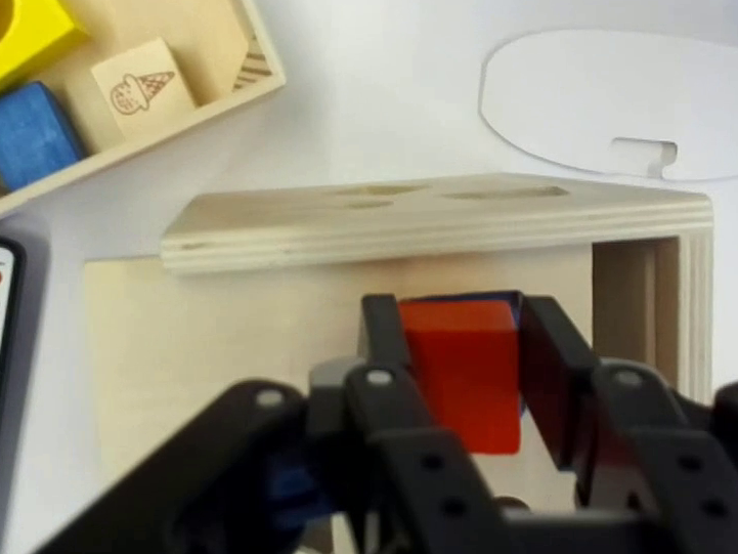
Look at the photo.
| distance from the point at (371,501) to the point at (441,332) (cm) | 6 |
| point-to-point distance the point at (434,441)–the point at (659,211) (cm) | 11 |
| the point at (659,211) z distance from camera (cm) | 19 |
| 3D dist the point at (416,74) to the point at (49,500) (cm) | 24 |
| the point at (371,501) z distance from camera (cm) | 11 |
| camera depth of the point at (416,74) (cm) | 31 |
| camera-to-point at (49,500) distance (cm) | 32 |
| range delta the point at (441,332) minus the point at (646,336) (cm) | -3 |
